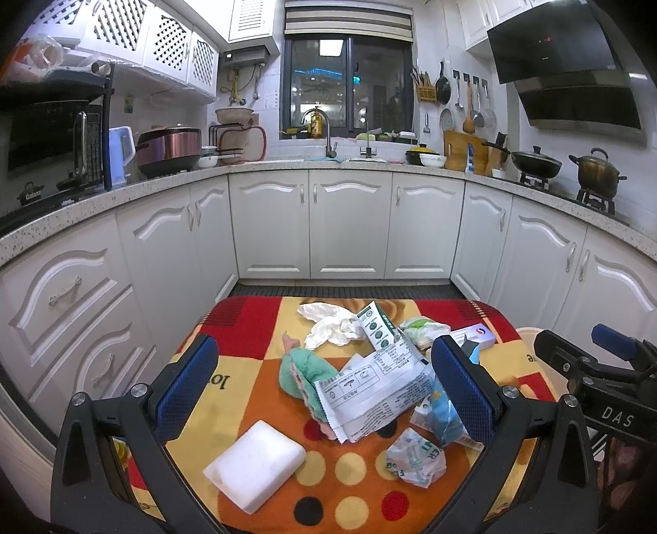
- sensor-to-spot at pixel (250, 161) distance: 1.74 m
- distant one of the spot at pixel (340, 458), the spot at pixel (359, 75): the spot at pixel (359, 75)
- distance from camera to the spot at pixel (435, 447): 0.18 m
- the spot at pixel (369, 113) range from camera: 1.73 m
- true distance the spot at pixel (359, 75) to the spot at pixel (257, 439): 2.25 m
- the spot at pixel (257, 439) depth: 0.19 m
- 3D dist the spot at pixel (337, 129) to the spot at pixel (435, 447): 2.05 m
